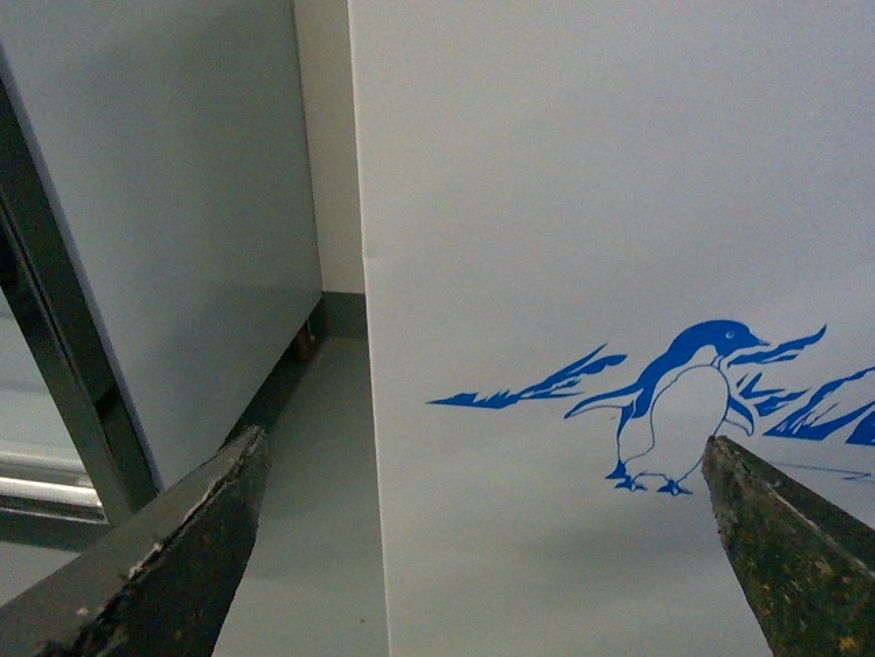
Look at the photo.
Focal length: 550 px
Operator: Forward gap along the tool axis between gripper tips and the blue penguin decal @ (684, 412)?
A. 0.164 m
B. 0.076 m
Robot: A.
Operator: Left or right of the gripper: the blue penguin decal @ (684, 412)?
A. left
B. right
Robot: B.
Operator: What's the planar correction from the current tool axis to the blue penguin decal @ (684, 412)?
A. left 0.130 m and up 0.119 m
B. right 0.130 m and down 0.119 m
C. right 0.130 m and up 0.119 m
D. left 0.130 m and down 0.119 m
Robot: B.
